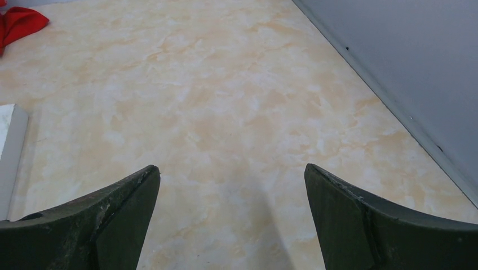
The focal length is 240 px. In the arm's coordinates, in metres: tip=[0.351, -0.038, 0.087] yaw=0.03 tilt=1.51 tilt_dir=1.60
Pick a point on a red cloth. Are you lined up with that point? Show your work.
Red cloth: at (22, 22)
Spot straight below the gripper: (233, 212)
Offset right in the image ≈ -0.289 m
Offset up in the image ≈ 0.250 m
Image right, in the arm's axes = (cos(yaw), sin(yaw)) = (cos(0.03), sin(0.03)) = (1.000, 0.030)
Image up, in the arm's axes = (-sin(yaw), cos(yaw)) = (-0.030, 1.000)
Move = offset right × image right + offset up × image up = -0.289 × (1.000, 0.030) + 0.250 × (-0.030, 1.000) = (-0.296, 0.241) m
Goal = tip + move = (0.351, -0.038) + (-0.296, 0.241) = (0.055, 0.203) m
Length of the move = √((-0.296)² + 0.241²) = 0.382 m
Lined up (within 0.02 m)? 0.382 ≥ 0.02, so no
